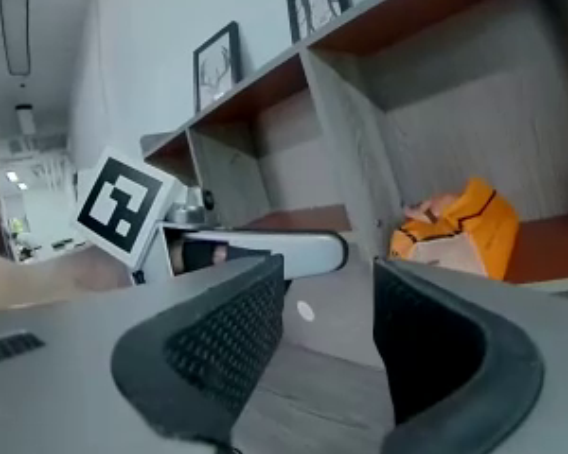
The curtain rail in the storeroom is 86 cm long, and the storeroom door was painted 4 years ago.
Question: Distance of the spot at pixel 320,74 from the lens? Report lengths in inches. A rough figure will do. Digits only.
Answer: 11

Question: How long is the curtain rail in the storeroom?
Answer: The curtain rail is 86 cm long.

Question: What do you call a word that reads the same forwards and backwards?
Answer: A palindrome

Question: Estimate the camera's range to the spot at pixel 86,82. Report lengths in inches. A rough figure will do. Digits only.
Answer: 78

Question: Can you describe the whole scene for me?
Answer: Two dark gripper fingers reach toward a grey and brown shelving unit against a pale wall. An orange item sits in a compartment on the right, and framed pictures stand on top of the unit. On the left there is a white panel with a black square marker, with a bright room beyond it.

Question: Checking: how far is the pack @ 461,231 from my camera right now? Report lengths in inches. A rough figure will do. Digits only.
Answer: 9

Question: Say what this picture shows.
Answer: A gripper's view of a wooden shelving unit with an orange item in it, framed pictures on top and a black and white square marker to the left.

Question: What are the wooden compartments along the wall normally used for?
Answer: Storing or displaying things

